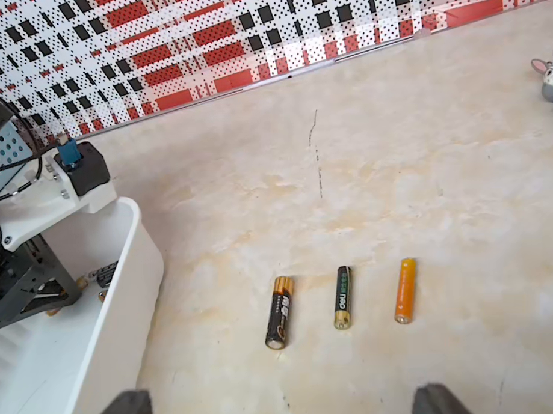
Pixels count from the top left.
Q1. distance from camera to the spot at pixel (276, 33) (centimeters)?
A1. Approximately 59.6 centimeters.

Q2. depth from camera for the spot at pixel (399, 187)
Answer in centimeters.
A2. Depth: 34.6 centimeters.

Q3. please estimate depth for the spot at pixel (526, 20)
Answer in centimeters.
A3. Looks like 44.6 centimeters.

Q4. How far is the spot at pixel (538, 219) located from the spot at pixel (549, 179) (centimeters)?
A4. 3.8 centimeters or so.

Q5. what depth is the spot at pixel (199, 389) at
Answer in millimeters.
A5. It's roughly 288 millimeters from the lens.

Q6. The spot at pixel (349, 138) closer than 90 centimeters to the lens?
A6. yes

